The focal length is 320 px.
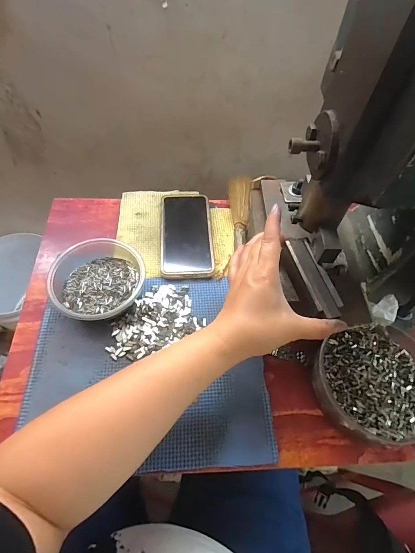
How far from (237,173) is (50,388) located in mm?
525

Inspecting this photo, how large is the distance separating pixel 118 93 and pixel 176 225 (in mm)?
298

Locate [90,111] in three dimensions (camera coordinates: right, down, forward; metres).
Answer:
(-0.227, -0.318, 0.617)

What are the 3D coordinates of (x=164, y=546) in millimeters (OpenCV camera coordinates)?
(-48, 302, 357)

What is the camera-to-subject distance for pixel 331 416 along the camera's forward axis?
36.7 centimetres

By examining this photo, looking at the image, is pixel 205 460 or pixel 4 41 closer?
pixel 205 460

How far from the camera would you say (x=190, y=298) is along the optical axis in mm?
432

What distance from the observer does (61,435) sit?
0.239 m

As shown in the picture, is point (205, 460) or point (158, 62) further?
point (158, 62)

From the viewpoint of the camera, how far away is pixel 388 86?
20.7 cm

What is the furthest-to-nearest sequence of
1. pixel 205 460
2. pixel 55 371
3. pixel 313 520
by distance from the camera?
pixel 313 520, pixel 55 371, pixel 205 460

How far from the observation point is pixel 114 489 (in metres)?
0.267

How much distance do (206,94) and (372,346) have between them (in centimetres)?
48.6

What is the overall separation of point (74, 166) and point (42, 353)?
49.3 cm

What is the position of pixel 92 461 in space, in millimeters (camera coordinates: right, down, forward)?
(-87, 140, 241)

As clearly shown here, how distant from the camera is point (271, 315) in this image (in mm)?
294

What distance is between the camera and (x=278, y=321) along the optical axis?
0.294m

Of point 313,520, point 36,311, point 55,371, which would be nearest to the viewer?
point 55,371

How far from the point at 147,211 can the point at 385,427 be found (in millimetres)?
429

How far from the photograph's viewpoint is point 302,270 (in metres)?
0.339

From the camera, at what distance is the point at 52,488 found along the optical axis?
0.232 m

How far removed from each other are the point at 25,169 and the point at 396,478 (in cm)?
137.7

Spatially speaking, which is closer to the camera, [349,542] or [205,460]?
[205,460]
